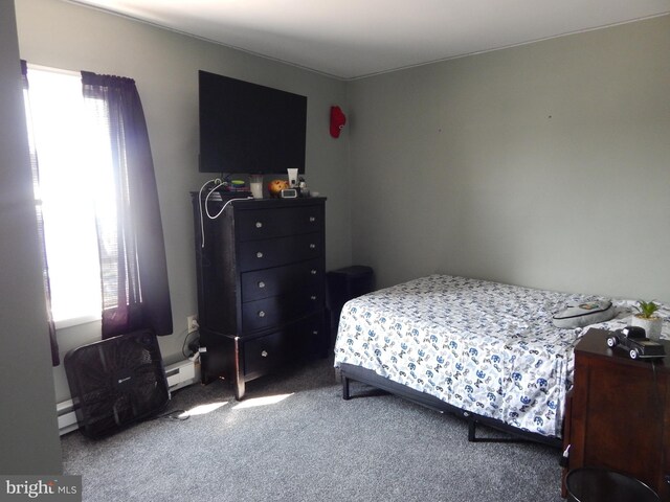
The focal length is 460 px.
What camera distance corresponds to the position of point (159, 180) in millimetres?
3051

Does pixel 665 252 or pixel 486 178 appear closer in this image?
pixel 665 252

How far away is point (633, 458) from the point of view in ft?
5.92

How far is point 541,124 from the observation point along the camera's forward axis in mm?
3375

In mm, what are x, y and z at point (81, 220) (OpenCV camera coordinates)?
(-1515, -184, 2768)

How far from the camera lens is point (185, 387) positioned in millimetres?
3246

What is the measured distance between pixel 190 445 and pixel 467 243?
8.41 feet

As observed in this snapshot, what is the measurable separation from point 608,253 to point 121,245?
10.5 feet

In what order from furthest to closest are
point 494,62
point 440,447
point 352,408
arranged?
point 494,62 → point 352,408 → point 440,447

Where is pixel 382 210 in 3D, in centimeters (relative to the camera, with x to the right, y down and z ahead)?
(44, -38, 433)

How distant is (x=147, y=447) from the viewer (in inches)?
99.8

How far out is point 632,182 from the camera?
306 centimetres

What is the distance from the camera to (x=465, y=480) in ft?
7.24

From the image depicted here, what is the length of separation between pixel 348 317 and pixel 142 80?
2.00 meters

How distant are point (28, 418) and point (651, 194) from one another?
3445 millimetres

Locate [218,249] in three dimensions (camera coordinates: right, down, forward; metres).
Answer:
(-0.78, -0.01, 3.08)

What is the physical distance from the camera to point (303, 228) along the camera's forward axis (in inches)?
134

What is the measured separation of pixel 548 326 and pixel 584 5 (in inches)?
73.4

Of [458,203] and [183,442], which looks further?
[458,203]

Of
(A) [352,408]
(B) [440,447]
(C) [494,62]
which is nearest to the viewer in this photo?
(B) [440,447]

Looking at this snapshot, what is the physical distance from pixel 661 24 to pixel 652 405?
241 cm

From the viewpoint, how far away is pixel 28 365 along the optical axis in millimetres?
962

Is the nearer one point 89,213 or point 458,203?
point 89,213
